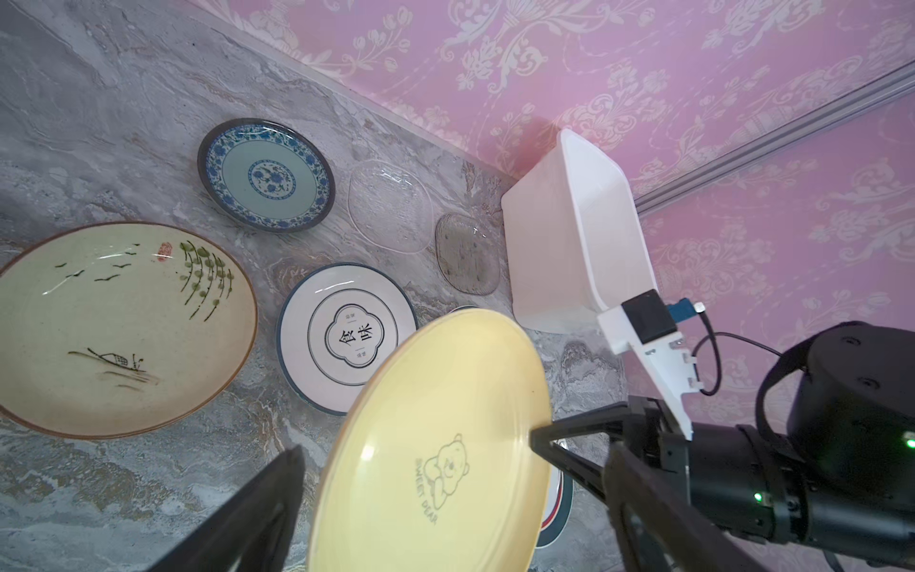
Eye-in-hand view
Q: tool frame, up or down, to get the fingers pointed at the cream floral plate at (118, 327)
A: down
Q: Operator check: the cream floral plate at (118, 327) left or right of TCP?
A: left
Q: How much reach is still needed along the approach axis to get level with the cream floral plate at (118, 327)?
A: 7 inches
